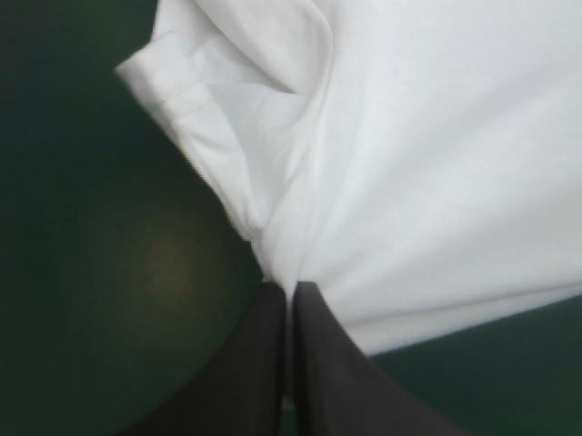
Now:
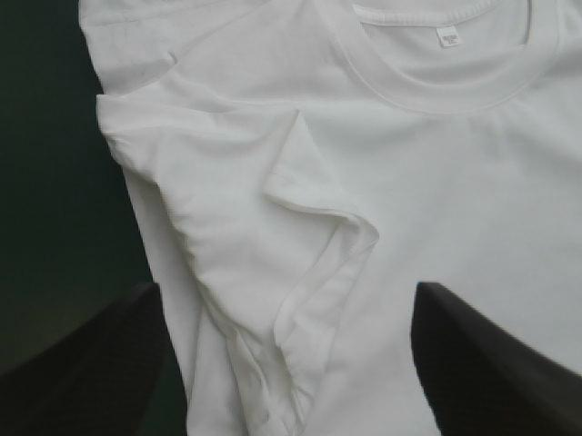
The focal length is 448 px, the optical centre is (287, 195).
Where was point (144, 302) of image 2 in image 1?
on the gripper
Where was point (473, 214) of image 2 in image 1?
out of view
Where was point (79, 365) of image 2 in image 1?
on the gripper
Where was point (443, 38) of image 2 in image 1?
out of view
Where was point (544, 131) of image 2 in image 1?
out of view
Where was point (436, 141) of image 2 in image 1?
out of view
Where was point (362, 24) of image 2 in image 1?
out of view
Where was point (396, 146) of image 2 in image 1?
out of view
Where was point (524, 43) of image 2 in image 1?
out of view
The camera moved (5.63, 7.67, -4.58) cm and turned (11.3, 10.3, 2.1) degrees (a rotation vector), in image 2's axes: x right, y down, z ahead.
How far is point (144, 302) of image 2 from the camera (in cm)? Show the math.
Same point in image 1: it moves with the camera, so can't triangulate
Estimated depth ≈ 10.4 cm
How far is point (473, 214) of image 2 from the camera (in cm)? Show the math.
Same point in image 1: out of view, so can't triangulate
Estimated depth ≈ 31.1 cm
